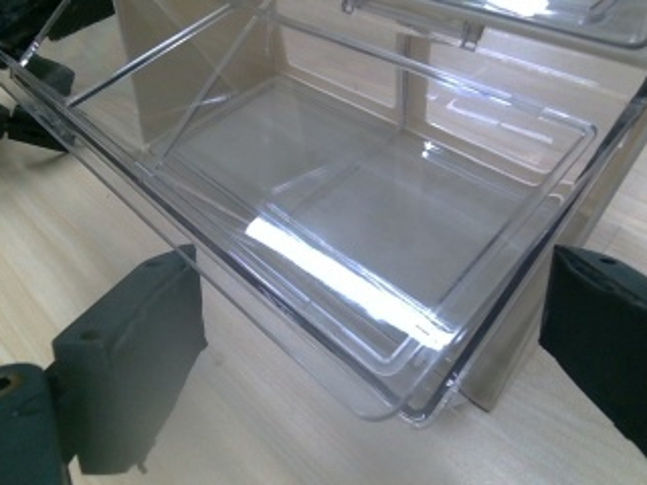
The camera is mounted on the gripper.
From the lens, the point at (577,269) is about 84 mm away.
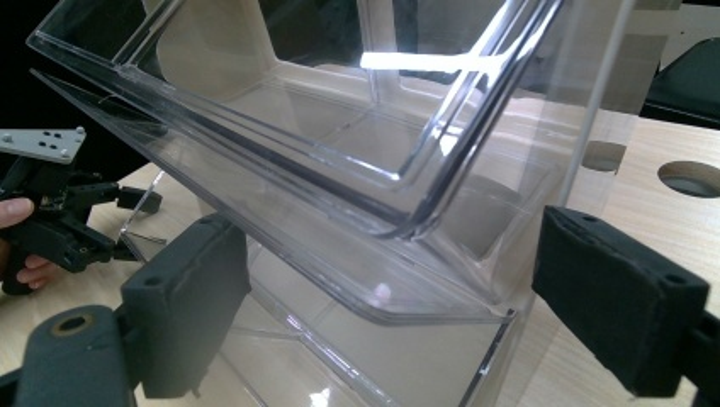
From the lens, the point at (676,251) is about 270 mm away.
